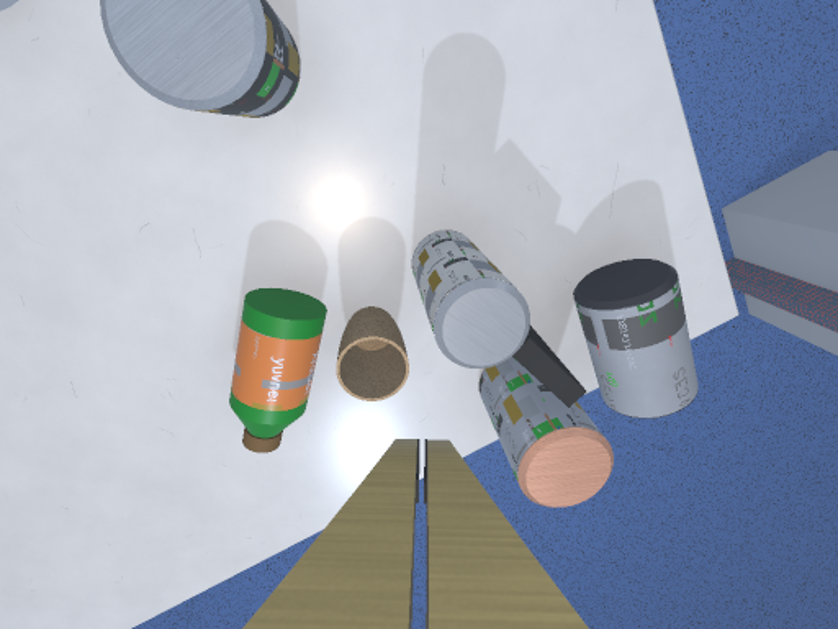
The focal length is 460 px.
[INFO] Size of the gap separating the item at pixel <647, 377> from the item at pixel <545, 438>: 0.03 m
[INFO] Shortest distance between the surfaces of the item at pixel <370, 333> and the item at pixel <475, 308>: 0.03 m
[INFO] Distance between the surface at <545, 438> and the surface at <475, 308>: 0.11 m
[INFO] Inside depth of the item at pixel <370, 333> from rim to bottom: 0.07 m
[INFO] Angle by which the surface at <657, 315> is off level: 4 degrees
